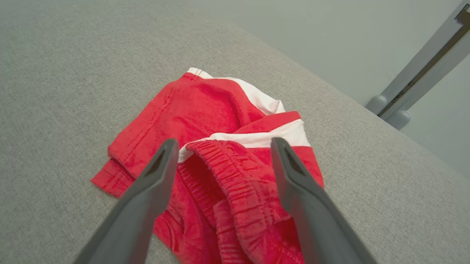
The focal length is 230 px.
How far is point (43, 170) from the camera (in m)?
0.198
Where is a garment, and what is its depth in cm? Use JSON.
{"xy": [225, 226], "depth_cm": 13.1}
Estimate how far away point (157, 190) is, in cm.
8.4
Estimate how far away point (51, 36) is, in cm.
30.9
